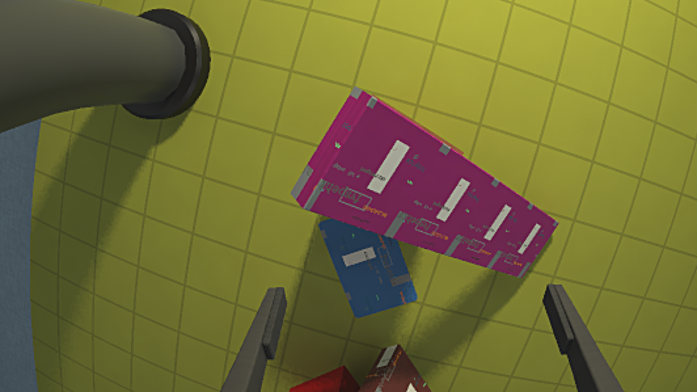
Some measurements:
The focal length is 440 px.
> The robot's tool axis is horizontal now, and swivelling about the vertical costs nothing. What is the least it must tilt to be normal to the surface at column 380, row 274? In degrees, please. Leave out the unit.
90
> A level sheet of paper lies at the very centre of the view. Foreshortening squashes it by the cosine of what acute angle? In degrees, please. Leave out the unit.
12
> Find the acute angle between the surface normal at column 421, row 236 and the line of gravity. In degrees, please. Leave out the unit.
42
